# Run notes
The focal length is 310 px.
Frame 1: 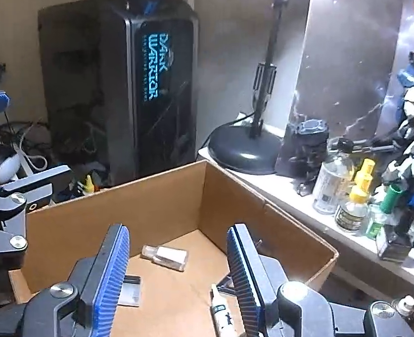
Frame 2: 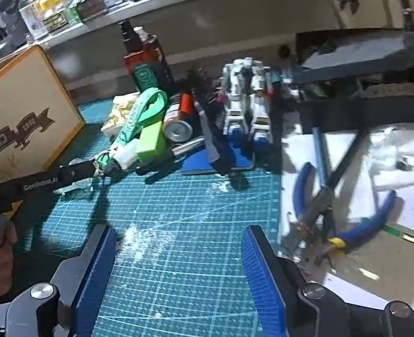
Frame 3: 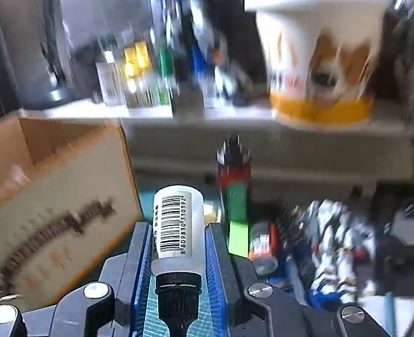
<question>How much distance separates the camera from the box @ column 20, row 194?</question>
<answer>approx. 0.254 m</answer>
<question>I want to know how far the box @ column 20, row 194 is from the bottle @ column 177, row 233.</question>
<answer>approx. 0.216 m</answer>
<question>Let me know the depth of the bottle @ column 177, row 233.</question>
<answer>approx. 0.115 m</answer>
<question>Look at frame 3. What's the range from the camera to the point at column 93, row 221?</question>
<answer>approx. 0.352 m</answer>
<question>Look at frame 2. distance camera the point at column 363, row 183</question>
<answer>approx. 0.234 m</answer>
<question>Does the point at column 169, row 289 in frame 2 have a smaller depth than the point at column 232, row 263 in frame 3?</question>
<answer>nope</answer>
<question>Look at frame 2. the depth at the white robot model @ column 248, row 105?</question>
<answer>approx. 0.311 m</answer>
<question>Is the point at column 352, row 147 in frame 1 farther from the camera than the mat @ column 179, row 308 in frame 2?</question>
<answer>yep</answer>
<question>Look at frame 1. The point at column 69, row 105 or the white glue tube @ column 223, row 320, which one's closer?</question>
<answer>the white glue tube @ column 223, row 320</answer>
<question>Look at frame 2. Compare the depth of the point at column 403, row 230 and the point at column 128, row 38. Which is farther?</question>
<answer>the point at column 128, row 38</answer>
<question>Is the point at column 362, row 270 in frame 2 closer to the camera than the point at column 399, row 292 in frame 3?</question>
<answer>yep</answer>
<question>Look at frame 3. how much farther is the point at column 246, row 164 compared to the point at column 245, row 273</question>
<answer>approx. 0.264 m</answer>
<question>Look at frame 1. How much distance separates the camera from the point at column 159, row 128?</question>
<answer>approx. 0.605 m</answer>
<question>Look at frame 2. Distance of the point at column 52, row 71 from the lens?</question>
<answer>approx. 0.388 m</answer>
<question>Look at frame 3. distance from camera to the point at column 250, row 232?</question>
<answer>approx. 0.363 m</answer>
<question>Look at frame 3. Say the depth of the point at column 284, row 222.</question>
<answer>approx. 0.365 m</answer>
